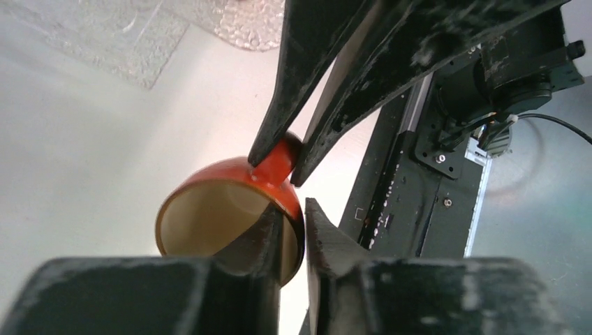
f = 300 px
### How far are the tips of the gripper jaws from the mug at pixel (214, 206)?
3.9 centimeters, roughly.

